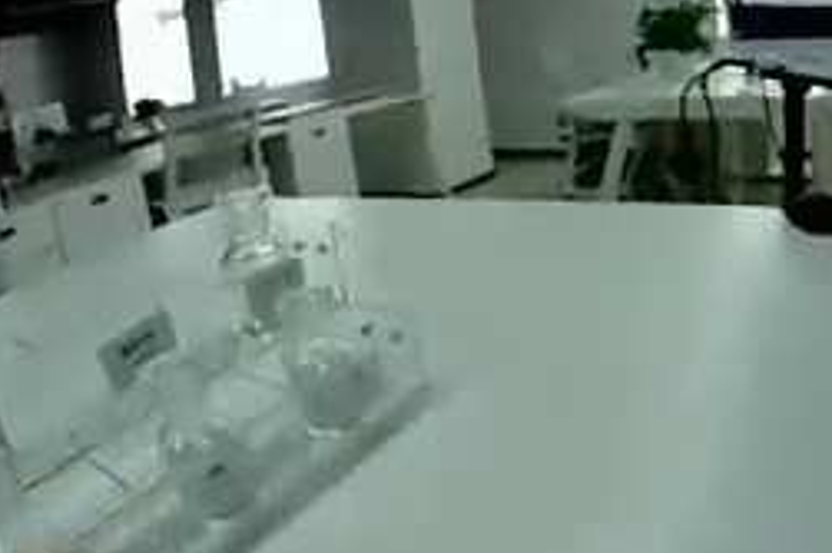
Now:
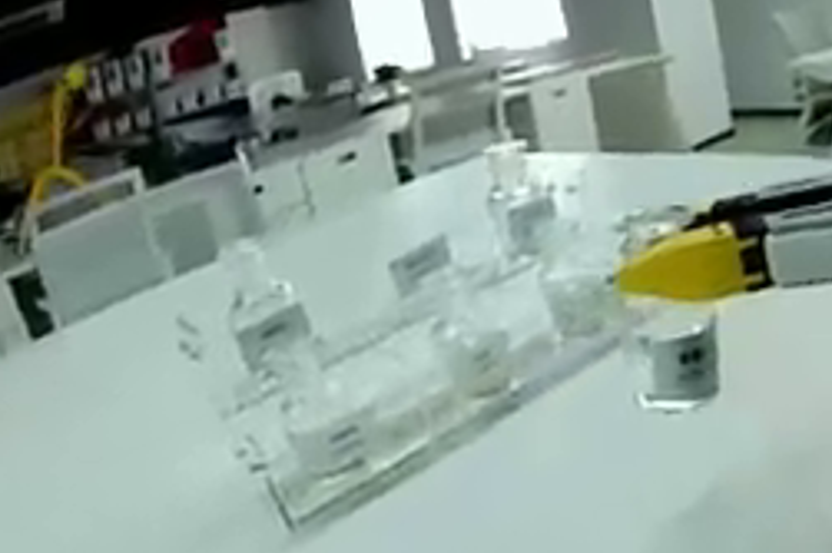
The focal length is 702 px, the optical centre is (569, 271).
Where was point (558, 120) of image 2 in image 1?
[316, 161]
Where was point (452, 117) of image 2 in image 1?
[209, 156]
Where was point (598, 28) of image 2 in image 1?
[360, 65]
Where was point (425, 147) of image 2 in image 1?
[180, 188]
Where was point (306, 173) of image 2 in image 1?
[58, 215]
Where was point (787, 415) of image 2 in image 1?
[610, 532]
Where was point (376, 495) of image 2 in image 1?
out of view
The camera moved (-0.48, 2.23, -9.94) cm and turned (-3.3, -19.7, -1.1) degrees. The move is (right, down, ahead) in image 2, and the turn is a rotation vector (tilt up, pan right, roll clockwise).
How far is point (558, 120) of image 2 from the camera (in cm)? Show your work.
In image 1: (316, 161)
Lens distortion: too large to triangulate
Estimated depth: about 340.4 cm
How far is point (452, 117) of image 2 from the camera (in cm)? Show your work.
In image 1: (209, 156)
Lens distortion: too large to triangulate
Estimated depth: about 293.6 cm
